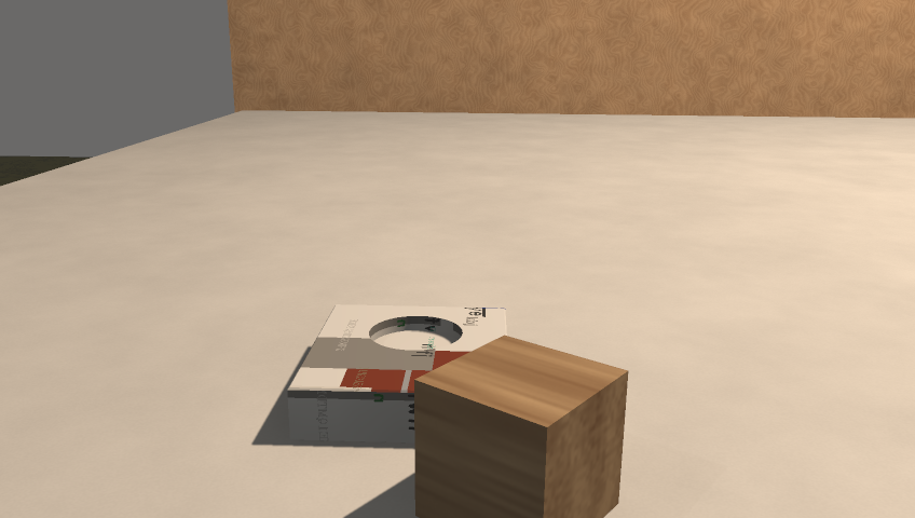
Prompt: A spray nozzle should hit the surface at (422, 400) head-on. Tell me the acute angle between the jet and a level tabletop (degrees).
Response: 0

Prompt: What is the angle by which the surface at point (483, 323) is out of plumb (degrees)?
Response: 90

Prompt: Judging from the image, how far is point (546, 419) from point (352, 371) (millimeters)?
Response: 84

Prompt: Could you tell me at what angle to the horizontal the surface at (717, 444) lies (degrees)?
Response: 0

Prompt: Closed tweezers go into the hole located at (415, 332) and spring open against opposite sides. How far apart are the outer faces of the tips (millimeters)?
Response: 31

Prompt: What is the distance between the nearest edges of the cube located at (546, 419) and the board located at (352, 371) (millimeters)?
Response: 6

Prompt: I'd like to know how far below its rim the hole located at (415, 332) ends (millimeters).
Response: 5

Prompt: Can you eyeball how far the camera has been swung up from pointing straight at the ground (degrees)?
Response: 74

